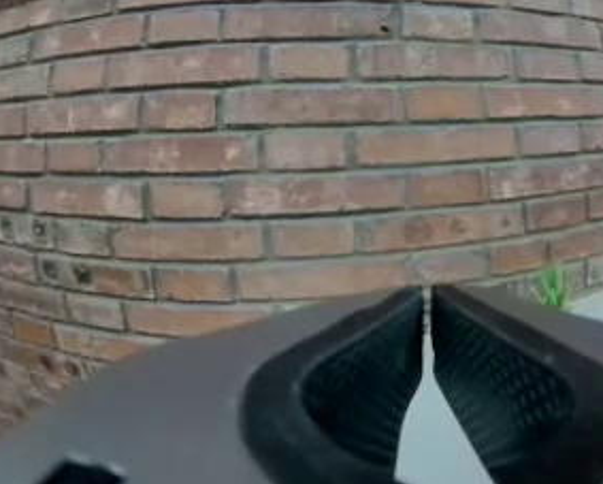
The image puts the point at (339,15) at a depth of 35.3 centimetres.
Along the camera's viewing axis, the point at (427,259) is 42.5 centimetres out.
The point at (527,207) and the point at (190,331) differ in depth, and the closer of them is the point at (527,207).
From the look of it, the point at (569,133) is 34.1 centimetres from the camera.
